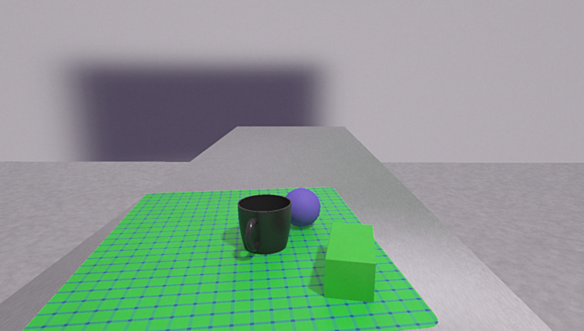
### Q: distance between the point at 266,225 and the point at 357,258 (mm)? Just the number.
148

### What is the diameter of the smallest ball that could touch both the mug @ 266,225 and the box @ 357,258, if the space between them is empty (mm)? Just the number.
63

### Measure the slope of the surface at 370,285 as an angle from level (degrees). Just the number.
90

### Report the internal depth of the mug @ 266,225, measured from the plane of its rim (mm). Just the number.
61

